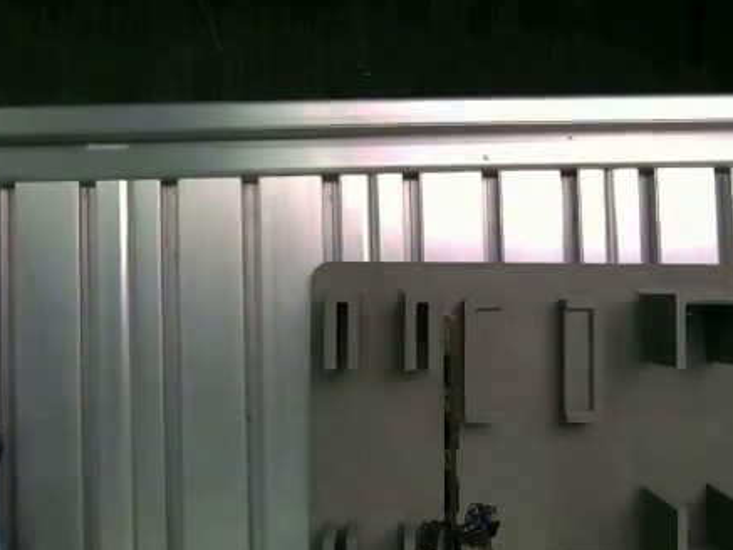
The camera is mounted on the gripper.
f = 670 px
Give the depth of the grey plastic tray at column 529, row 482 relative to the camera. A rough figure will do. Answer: 12 inches
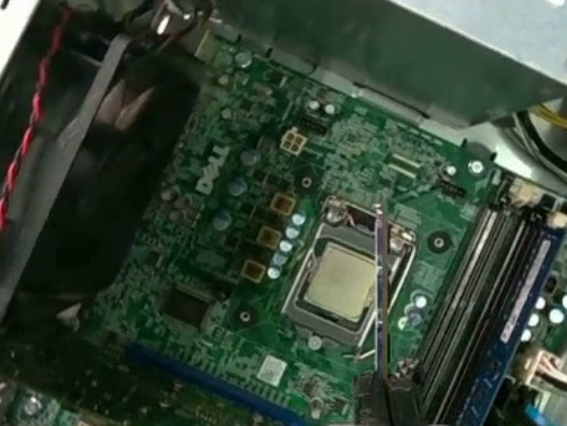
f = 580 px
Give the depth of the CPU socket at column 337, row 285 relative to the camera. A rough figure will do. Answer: 12 inches
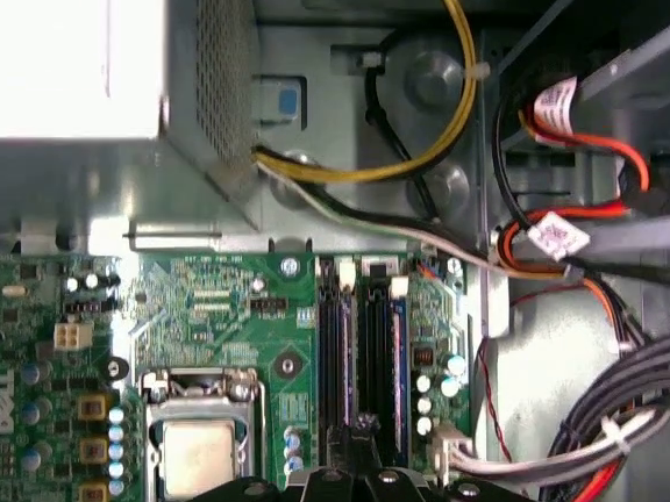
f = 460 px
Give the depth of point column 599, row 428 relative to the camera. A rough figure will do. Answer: 6 inches
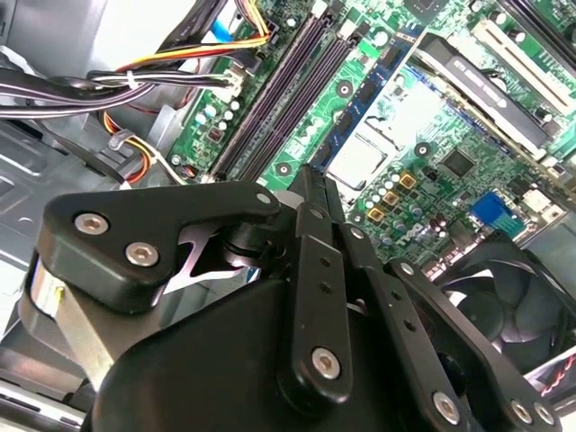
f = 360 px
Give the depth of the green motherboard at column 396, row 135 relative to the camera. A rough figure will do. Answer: 10 inches
